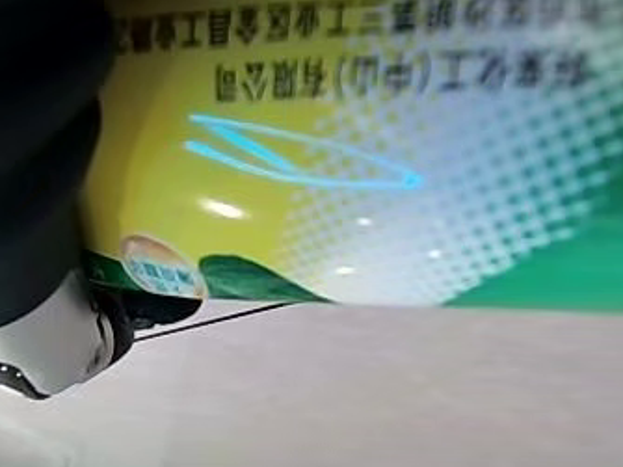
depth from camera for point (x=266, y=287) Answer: Somewhere near 0.12m.
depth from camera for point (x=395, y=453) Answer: Somewhere near 0.82m.
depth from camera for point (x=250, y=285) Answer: Somewhere near 0.12m.
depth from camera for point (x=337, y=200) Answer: Somewhere near 0.10m.
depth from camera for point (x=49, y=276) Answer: Somewhere near 0.09m.
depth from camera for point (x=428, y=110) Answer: Somewhere near 0.10m.
